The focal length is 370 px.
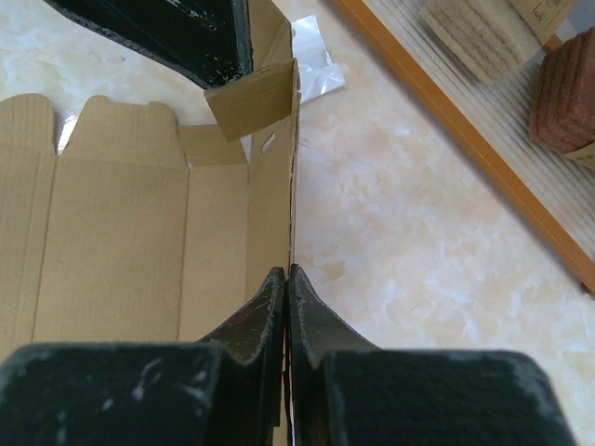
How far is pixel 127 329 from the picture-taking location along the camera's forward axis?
0.818 ft

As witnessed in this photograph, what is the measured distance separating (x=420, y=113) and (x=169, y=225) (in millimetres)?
252

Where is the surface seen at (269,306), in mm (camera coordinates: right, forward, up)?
(-8, 101, -22)

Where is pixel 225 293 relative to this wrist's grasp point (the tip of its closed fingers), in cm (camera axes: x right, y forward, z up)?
(-4.9, 12.1, -3.0)

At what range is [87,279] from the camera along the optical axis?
248mm

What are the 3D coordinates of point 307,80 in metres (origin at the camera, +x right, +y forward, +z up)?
(0.009, 0.314, 0.126)

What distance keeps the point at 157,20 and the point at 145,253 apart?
0.174 meters

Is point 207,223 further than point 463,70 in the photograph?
No

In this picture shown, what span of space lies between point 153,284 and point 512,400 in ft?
0.848

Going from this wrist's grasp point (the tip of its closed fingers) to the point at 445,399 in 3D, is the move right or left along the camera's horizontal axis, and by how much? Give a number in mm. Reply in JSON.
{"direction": "right", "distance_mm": 16}

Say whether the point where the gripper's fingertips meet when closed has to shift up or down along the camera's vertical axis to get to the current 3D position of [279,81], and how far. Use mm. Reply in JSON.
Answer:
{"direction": "up", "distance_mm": 81}

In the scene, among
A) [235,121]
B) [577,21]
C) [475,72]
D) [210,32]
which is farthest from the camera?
[577,21]

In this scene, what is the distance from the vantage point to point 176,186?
273 millimetres

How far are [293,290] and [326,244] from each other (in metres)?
0.188

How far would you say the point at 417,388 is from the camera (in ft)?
0.104

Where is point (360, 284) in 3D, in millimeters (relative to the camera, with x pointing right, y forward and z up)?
(53, 305, -49)

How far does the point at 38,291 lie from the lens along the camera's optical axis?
240 mm

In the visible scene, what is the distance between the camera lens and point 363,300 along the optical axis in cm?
30.3

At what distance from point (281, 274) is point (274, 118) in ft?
0.255

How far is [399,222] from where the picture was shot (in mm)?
324

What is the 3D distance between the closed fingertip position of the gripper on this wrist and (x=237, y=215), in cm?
14.1

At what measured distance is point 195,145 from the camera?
277 mm

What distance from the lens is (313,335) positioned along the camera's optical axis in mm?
81

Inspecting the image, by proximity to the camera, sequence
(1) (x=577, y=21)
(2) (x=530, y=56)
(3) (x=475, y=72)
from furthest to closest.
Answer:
(1) (x=577, y=21)
(3) (x=475, y=72)
(2) (x=530, y=56)

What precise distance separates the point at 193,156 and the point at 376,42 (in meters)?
0.189

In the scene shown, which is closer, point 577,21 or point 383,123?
point 383,123
